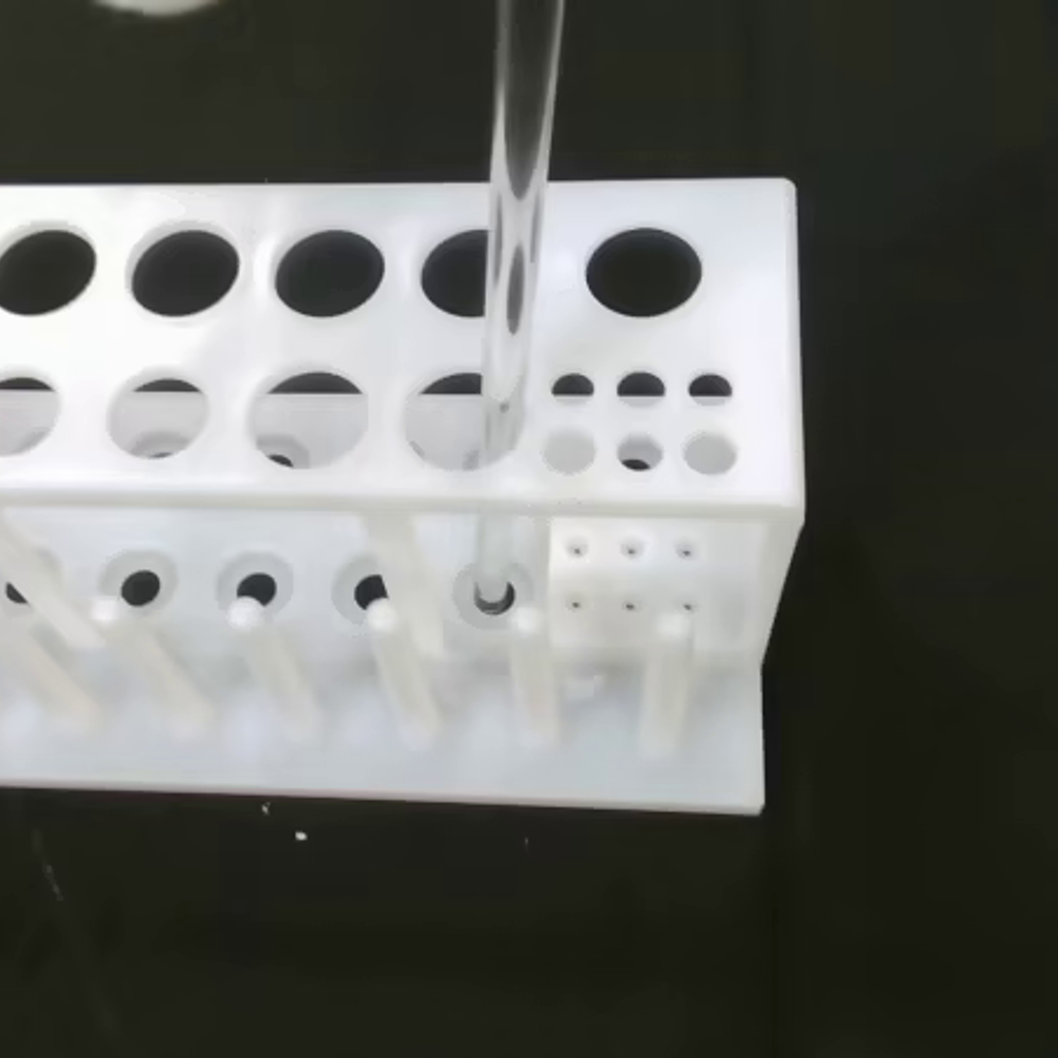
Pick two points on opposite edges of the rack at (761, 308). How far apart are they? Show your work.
Actual size ≈ 13.2 cm
Edge pixels: (248, 186), (248, 794)
Apparent size = 794 - 186 = 608 px
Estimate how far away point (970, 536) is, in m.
0.34
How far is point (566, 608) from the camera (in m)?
0.32
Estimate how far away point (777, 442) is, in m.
0.25
